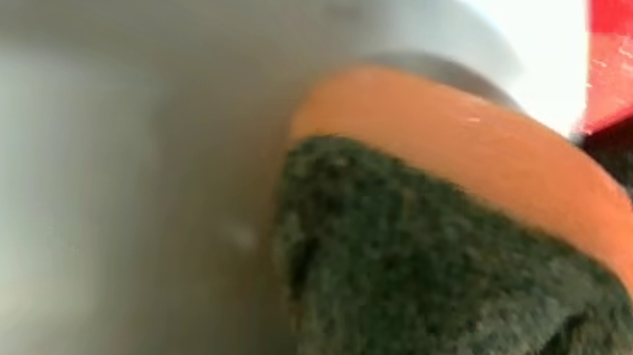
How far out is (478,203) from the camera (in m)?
0.07

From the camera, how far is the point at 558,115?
0.14 m

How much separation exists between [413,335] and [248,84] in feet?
0.13

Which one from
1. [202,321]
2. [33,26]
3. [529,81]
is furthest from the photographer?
[529,81]

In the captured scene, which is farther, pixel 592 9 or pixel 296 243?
pixel 592 9

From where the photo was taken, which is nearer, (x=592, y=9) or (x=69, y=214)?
(x=69, y=214)

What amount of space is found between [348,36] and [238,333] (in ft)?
0.16

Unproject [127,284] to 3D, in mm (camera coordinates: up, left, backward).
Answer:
(-14, 24, -74)

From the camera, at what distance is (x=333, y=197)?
0.232 ft

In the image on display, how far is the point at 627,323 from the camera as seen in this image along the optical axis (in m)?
0.07

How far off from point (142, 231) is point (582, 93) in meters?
0.13

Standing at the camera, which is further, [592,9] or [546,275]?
[592,9]

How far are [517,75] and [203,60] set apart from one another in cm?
8.2

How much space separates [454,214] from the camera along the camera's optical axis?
0.07m

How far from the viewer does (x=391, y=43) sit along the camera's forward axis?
9.3 cm

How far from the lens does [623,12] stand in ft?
0.52

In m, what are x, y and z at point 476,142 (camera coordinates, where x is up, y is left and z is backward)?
(0.005, -0.023, -0.076)

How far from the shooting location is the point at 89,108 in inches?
2.56

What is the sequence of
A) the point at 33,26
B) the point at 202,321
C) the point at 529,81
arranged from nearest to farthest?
the point at 33,26 < the point at 202,321 < the point at 529,81

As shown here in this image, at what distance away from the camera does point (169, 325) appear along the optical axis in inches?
3.10

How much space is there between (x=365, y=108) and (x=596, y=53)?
10.9cm

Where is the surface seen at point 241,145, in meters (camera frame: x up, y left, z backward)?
(0.004, 0.010, -0.077)
